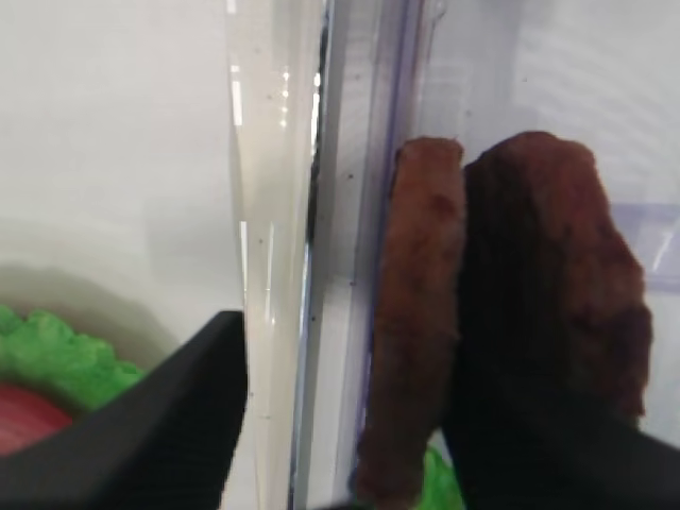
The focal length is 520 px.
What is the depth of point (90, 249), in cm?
17.3
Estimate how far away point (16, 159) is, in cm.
16.2
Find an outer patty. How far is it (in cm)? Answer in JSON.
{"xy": [417, 318], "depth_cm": 9.6}
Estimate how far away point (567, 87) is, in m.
0.17
